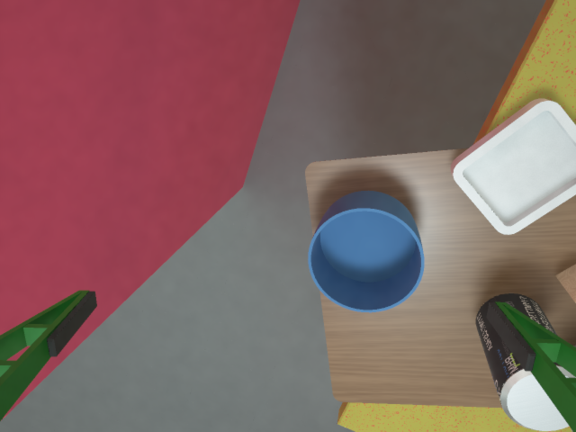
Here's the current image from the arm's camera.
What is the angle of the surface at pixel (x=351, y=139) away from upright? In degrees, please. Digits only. 90
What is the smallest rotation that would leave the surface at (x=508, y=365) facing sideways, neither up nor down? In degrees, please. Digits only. 0
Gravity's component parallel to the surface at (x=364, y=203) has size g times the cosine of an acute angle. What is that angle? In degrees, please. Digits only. 0
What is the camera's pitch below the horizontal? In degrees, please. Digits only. 67
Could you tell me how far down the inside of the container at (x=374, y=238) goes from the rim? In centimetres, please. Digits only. 5.4
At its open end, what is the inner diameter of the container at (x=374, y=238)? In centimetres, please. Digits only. 10.0
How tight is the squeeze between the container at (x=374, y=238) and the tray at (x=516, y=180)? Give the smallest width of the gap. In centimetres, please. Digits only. 5.2
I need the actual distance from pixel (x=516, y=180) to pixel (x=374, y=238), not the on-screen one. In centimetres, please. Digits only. 14.2
